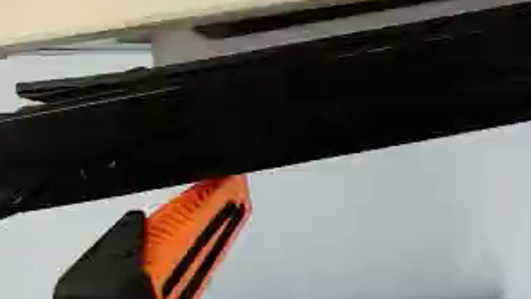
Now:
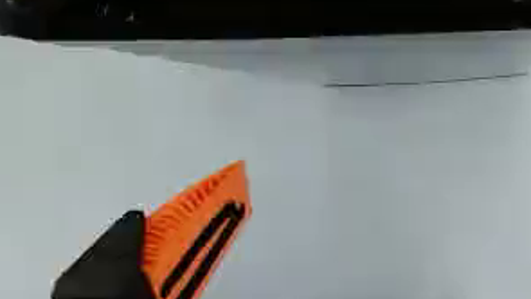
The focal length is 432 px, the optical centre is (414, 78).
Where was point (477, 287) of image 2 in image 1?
[517, 250]
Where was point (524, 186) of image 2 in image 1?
out of view
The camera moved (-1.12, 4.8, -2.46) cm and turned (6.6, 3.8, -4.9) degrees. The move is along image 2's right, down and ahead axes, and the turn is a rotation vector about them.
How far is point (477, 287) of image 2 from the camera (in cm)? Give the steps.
Match in image 1: (517, 250)
Lens distortion: small
Corrected for the turn = (517, 250) rotated by (-6.6, -3.8, 4.9) degrees = (474, 315)
Shift in y = 315 - 287 = 28 px
Pixels from centre = 315 - 78 = 237 px
Depth = (focal length * move down - pixels from centre * move ahead) / shift = (432 * 4.8 - 237 * (-2.46)) / 28 = (2073.6 - (-583.02)) / 28 = 2656.62 / 28 = 94.9 cm
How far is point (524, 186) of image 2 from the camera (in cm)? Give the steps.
Match in image 1: out of view, so can't triangulate
Depth ≈ 95.8 cm
